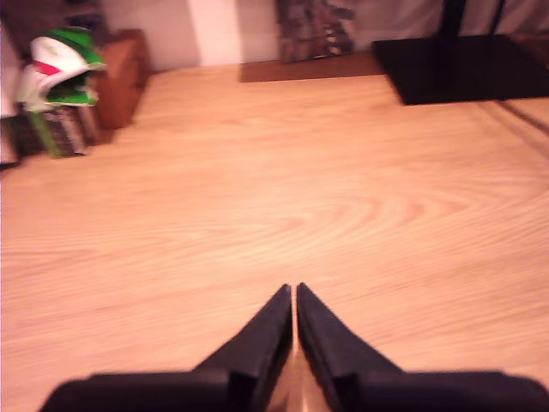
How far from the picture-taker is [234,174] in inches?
13.18

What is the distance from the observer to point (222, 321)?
0.732ft

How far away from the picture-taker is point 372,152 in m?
0.350

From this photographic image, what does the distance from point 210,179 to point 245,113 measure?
123 mm

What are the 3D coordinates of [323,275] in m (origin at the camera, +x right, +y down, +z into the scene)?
(0.025, 0.039, 0.244)

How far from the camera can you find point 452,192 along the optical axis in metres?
0.300

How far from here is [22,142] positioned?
1.191ft

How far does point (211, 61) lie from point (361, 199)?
0.339 metres

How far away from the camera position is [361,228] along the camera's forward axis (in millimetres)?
275

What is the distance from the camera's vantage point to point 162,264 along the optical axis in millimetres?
258

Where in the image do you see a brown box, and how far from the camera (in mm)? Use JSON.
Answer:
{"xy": [123, 72], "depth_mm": 402}

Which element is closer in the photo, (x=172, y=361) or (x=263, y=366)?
(x=263, y=366)

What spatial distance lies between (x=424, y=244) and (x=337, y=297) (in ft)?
0.244

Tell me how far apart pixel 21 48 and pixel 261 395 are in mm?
477

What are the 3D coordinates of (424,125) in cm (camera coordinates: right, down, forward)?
(13.7, -8.7, 38.1)

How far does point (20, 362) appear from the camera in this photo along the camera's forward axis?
0.687ft

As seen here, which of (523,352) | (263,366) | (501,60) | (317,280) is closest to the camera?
(263,366)

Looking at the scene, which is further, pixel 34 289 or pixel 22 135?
pixel 22 135
